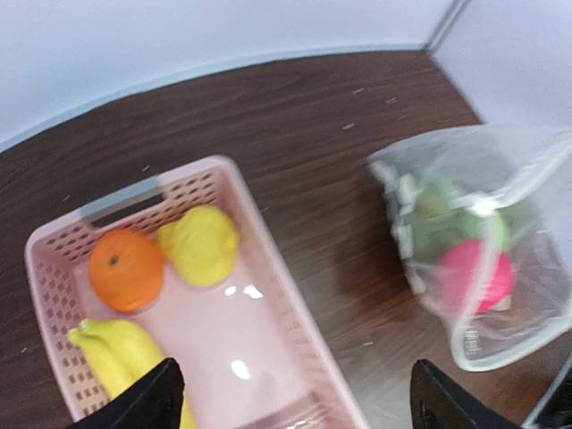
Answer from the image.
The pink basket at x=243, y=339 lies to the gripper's left.
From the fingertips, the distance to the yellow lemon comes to eighteen centimetres.
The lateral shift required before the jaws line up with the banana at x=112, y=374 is seventeen centimetres left.
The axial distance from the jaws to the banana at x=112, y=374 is seven centimetres.
